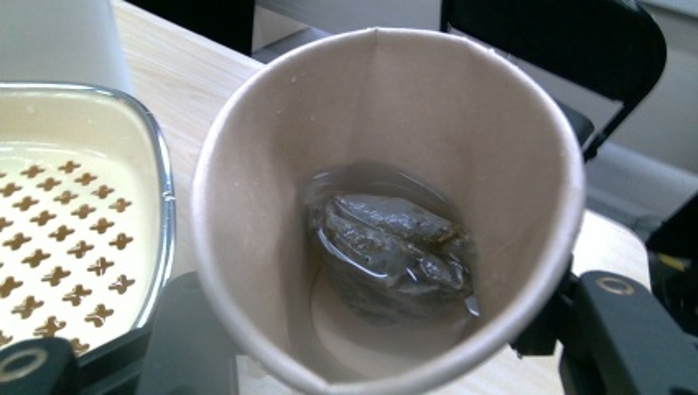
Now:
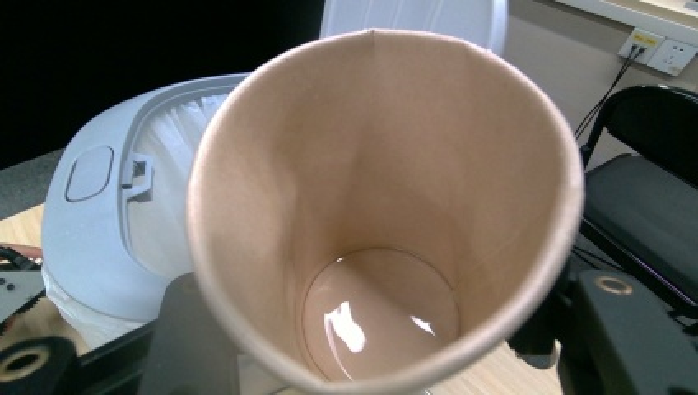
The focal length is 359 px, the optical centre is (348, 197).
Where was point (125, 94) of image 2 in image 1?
out of view
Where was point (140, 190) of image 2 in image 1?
out of view
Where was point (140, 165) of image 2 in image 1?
out of view
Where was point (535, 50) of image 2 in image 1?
out of view
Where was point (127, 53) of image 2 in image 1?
out of view
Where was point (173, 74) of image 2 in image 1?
out of view
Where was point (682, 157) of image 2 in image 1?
[512, 32]
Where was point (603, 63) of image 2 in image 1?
out of view
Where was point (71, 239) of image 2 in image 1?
out of view
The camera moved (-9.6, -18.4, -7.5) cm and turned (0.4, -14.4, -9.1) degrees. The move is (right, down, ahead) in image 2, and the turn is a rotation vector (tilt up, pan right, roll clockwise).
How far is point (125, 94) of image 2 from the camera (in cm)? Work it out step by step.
In image 1: out of view, so can't triangulate
Depth ≈ 139.9 cm
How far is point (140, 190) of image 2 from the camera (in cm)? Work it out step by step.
In image 1: out of view, so can't triangulate
Depth ≈ 19.3 cm
